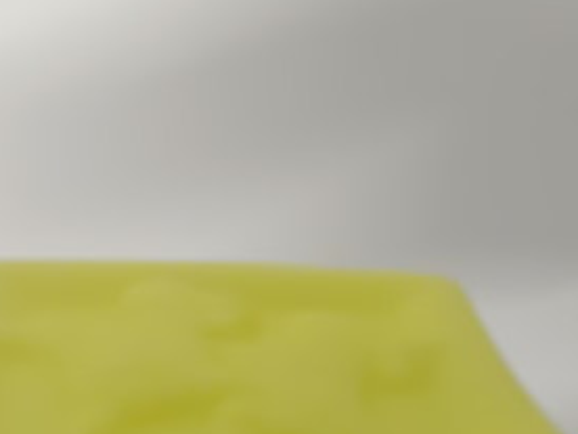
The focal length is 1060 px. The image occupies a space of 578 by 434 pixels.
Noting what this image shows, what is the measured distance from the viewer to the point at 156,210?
22.6 cm

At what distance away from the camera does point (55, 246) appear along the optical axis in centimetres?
22.6

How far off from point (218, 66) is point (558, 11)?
69 millimetres

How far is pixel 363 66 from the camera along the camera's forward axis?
0.222 meters

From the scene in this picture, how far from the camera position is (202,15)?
21.7cm

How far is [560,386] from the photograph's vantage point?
242 millimetres

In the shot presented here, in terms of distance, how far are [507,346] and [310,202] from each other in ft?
0.182

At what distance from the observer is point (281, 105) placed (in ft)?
0.730

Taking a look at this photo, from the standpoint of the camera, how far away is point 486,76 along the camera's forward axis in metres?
0.224

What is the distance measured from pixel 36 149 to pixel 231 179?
0.136 ft

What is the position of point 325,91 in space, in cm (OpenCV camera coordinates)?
(0.7, -2.6, 22.3)

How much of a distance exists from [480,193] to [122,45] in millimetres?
82

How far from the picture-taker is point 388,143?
0.226 meters

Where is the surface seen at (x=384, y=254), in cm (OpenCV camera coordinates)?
(2.1, 0.8, 23.2)

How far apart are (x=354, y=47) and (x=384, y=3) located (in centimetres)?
1.0

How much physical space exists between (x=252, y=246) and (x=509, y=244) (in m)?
0.056

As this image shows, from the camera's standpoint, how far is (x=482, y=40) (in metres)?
0.222

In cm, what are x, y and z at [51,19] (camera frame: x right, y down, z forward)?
(-4.8, -4.0, 21.5)
